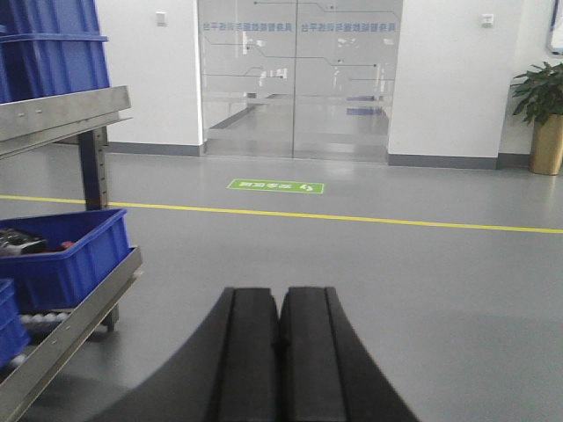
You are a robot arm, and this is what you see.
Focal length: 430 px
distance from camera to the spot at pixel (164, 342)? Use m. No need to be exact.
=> 1.55 metres
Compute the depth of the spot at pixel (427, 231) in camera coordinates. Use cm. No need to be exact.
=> 251 centimetres
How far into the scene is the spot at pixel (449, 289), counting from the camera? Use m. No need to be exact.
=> 1.91 metres
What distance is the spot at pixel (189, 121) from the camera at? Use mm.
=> 4061 millimetres
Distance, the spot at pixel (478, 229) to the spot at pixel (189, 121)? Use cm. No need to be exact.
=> 262 centimetres
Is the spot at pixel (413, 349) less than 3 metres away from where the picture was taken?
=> Yes
